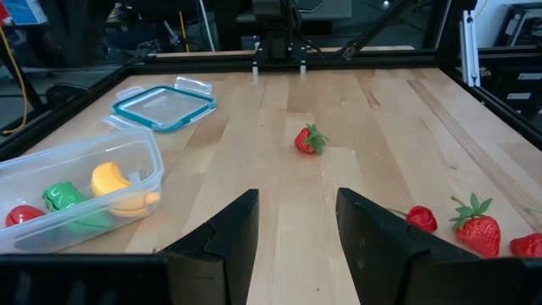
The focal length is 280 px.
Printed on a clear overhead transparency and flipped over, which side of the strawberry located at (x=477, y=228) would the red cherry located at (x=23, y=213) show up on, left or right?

right

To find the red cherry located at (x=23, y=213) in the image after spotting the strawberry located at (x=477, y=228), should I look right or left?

left

